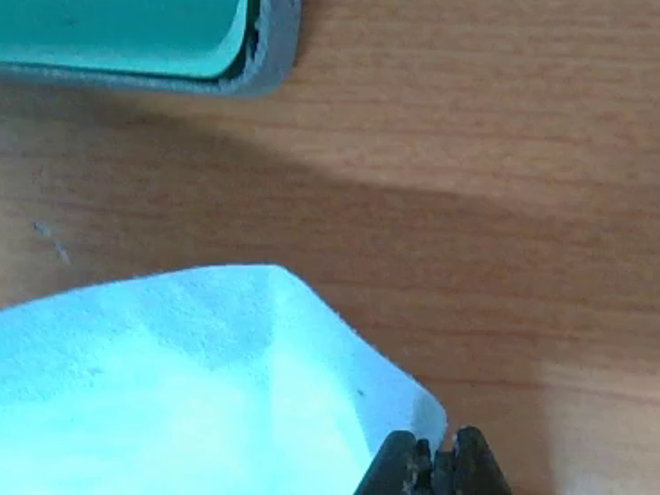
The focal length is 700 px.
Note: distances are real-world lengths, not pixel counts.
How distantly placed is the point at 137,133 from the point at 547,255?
7.8 cm

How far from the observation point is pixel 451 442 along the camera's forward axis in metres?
0.12

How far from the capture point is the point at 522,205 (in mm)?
114

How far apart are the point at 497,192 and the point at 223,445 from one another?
60 mm

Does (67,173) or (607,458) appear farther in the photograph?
(67,173)

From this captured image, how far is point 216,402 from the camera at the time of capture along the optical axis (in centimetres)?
11.3

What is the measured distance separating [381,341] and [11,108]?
8.5cm

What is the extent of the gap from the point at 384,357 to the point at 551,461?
0.03m

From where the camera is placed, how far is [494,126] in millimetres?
114

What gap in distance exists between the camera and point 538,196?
0.372 ft

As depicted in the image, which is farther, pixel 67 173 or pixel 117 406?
pixel 67 173

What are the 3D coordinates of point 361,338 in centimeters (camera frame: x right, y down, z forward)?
(0.6, 1.6, 12.5)

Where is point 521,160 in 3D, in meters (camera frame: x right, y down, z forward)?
(0.032, -0.014, 0.113)

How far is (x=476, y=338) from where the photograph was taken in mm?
121

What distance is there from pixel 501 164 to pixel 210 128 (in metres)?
0.05

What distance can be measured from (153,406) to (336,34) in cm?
6.7

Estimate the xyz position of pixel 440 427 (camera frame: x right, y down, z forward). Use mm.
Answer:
(20, 32, 123)

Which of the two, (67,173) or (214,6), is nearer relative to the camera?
(214,6)

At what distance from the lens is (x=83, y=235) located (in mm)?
144

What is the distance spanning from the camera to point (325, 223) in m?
0.13

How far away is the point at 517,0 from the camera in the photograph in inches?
4.30
